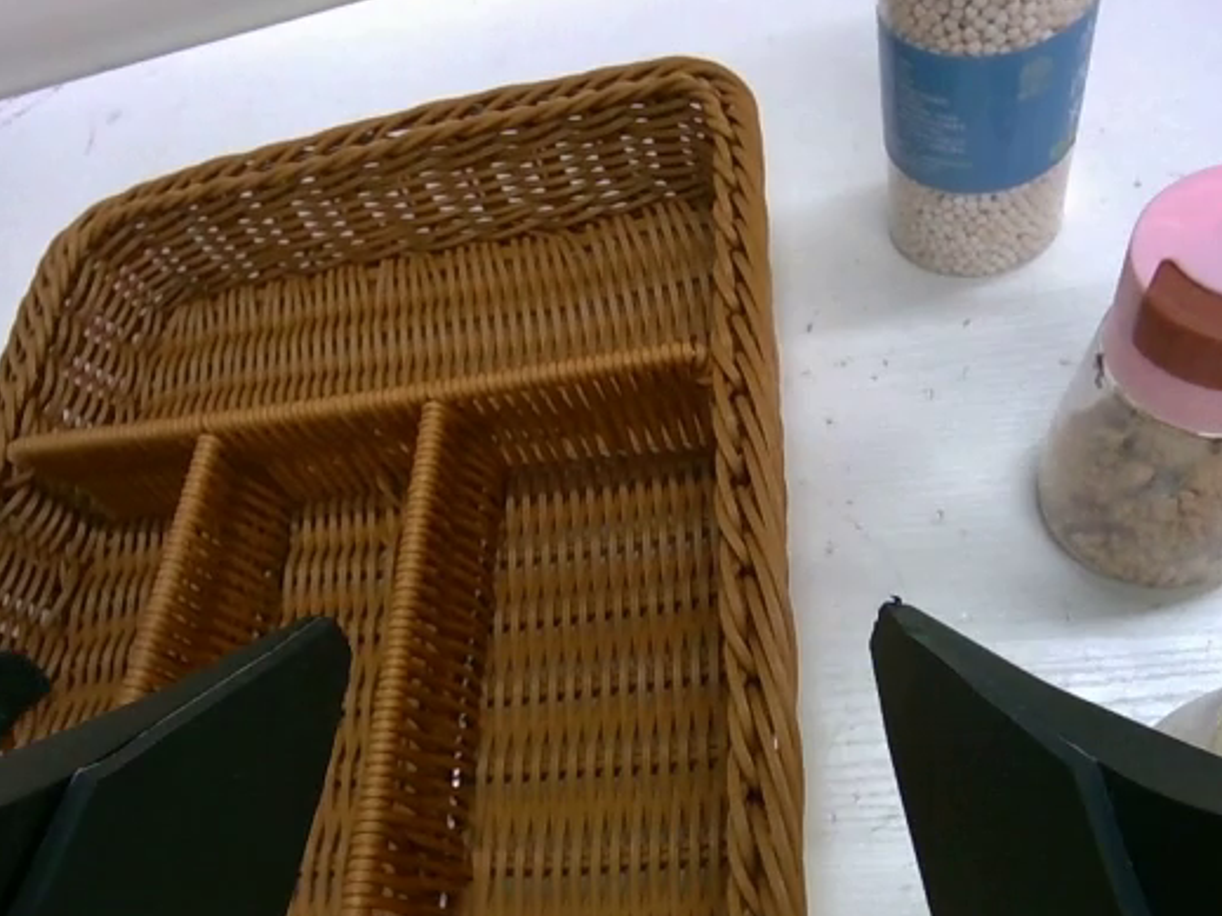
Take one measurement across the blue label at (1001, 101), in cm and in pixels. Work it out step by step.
Physical size ~ 5.5 cm
Endpoints: (885, 109), (1082, 96)
Size in pixels = sqrt((1082 - 885)**2 + (109 - 96)**2) = 197 px
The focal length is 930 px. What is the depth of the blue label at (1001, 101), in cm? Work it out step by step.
Depth = focal length * physical size / size in pixels = 930 * 5.5 / 197 = 26.0 cm
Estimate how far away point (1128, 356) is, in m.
0.196
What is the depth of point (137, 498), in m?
0.345
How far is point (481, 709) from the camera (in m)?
0.288
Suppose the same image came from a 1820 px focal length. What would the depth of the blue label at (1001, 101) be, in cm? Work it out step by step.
Depth = focal length * physical size / size in pixels = 1820 * 5.5 / 197 = 50.8 cm
